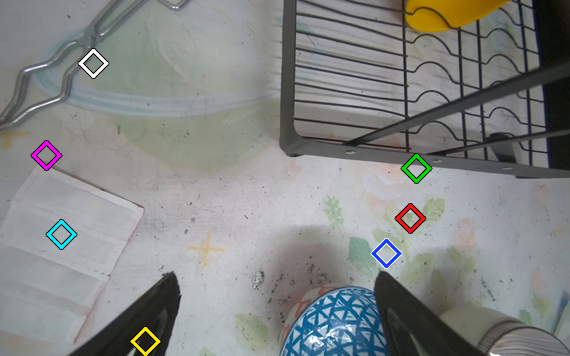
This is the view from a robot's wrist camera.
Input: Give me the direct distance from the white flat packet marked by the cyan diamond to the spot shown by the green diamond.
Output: roughly 37.8 cm
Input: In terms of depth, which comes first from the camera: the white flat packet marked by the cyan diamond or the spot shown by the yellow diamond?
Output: the spot shown by the yellow diamond
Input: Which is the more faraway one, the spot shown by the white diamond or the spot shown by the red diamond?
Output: the spot shown by the red diamond
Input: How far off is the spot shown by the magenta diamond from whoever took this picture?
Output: roughly 17.0 cm
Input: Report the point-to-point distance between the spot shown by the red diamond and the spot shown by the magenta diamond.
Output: roughly 38.2 cm
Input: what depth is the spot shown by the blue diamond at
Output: roughly 24.2 cm
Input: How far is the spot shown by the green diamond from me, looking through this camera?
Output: roughly 26.2 cm
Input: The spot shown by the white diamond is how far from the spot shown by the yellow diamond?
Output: roughly 22.4 cm
